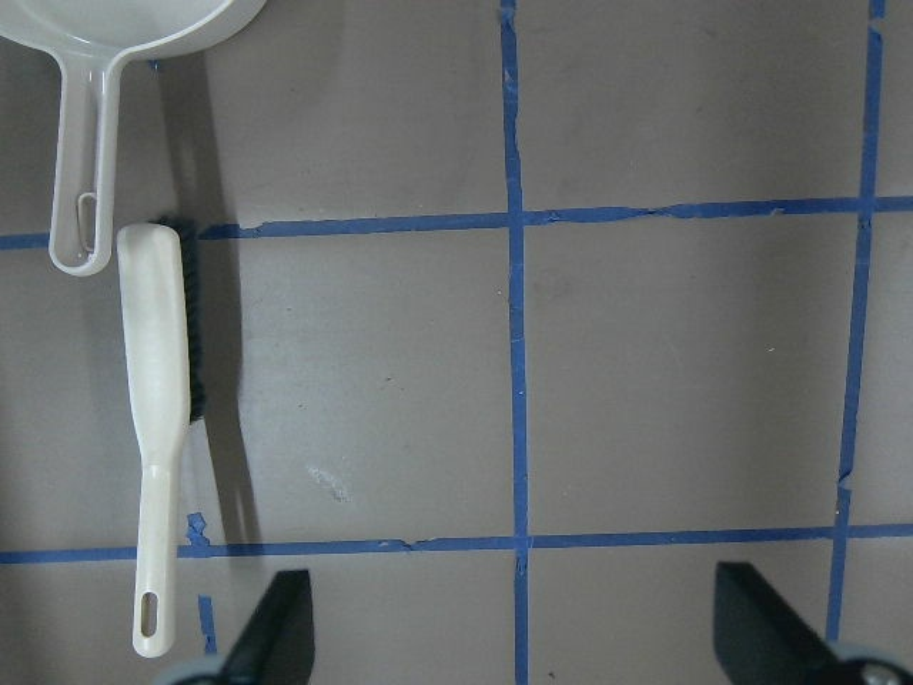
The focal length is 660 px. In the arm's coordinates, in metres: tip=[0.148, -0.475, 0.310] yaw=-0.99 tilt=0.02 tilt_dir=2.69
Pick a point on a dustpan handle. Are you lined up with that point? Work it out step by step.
Dustpan handle: pixel (90, 92)
Going straight down, the gripper lands at: (486, 368)
Offset right in the image ≈ -0.230 m
Offset up in the image ≈ 0.182 m
Image right, in the arm's axes = (cos(yaw), sin(yaw)) = (cos(-0.99), sin(-0.99)) = (0.549, -0.836)
Image up, in the arm's axes = (-sin(yaw), cos(yaw)) = (0.836, 0.549)
Move = offset right × image right + offset up × image up = -0.230 × (0.549, -0.836) + 0.182 × (0.836, 0.549) = (0.026, 0.292) m
New position = tip + move = (0.148, -0.475) + (0.026, 0.292) = (0.174, -0.183) m
Distance to move = √(0.026² + 0.292²) = 0.293 m
Lined up (within 0.02 m)? 0.293 ≥ 0.02, so no
